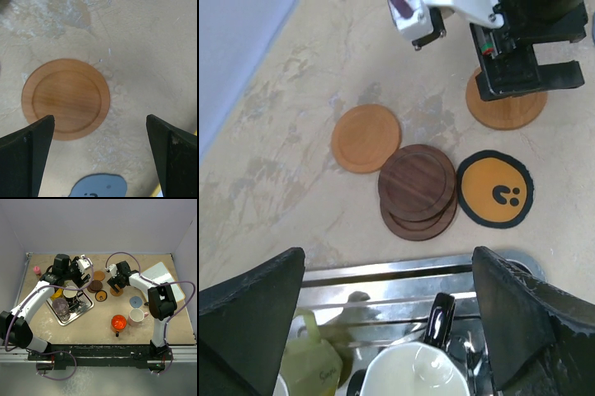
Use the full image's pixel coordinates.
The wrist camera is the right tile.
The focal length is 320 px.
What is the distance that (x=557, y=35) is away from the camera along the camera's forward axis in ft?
0.777

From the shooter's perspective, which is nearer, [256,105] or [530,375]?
[530,375]

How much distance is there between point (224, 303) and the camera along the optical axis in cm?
8.2

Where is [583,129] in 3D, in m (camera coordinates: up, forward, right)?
(0.074, 0.340, 0.201)

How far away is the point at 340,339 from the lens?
36.7 centimetres

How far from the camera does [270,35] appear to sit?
1.577ft

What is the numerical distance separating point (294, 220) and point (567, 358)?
15.19 inches

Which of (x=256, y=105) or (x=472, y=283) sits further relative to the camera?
(x=256, y=105)

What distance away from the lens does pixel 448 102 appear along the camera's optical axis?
38.6 centimetres

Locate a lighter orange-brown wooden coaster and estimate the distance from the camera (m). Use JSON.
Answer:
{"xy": [365, 138], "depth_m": 0.400}

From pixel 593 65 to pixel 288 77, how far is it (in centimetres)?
38.8

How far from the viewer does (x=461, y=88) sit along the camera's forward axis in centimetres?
38.5

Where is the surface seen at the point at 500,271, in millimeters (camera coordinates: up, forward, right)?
(-25, 109, 35)

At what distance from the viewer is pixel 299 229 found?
0.408m

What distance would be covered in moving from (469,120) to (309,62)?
9.54 inches

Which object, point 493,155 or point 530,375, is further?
point 493,155

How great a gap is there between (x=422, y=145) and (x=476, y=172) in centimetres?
6.7

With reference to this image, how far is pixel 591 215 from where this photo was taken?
0.323 meters
